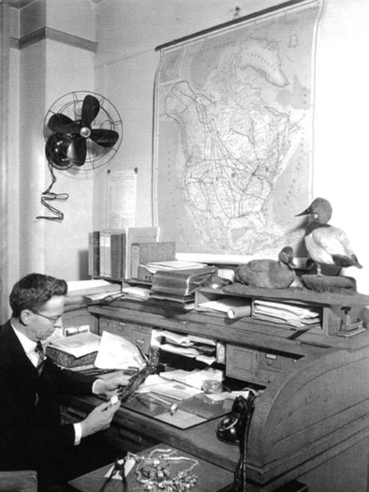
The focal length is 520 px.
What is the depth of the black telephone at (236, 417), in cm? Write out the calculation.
Edges: (250, 390), (230, 444)
True span parallel to the image plane ≈ 20.9 cm
Span in the image = √((250 - 230)² + (444 - 390)²) = 58 px
Distance = focal length · true span / span in the image = 520 · 20.9 / 58 = 187.4 cm
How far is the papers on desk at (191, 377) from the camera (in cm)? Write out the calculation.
Edges: (159, 375), (223, 373)
True span parallel to the image plane ≈ 31.1 cm
Span in the image = √((223 - 159)² + (375 - 373)²) = 64 px
Distance = focal length · true span / span in the image = 520 · 31.1 / 64 = 252.7 cm
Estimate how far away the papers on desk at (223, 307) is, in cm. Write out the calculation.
Edges: (197, 305), (251, 311)
True span parallel to the image plane ≈ 26.5 cm
Span in the image = √((251 - 197)² + (311 - 305)²) = 54 px
Distance = focal length · true span / span in the image = 520 · 26.5 / 54 = 255.2 cm
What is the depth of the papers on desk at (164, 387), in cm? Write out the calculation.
Edges: (145, 380), (198, 394)
True span parallel to the image plane ≈ 25.5 cm
Span in the image = √((198 - 145)² + (394 - 380)²) = 55 px
Distance = focal length · true span / span in the image = 520 · 25.5 / 55 = 241.1 cm
